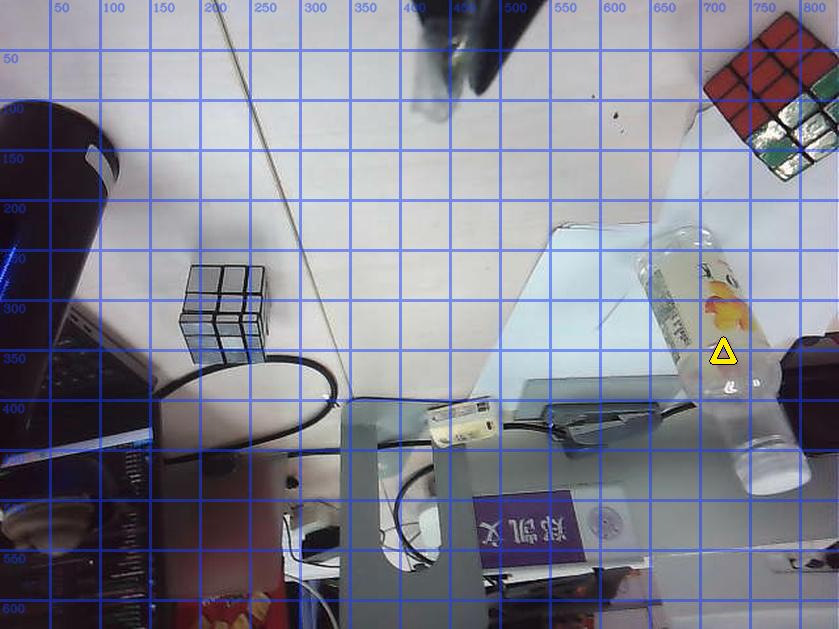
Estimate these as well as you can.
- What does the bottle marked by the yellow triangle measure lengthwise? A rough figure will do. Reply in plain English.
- Best guess, 0.20 m.
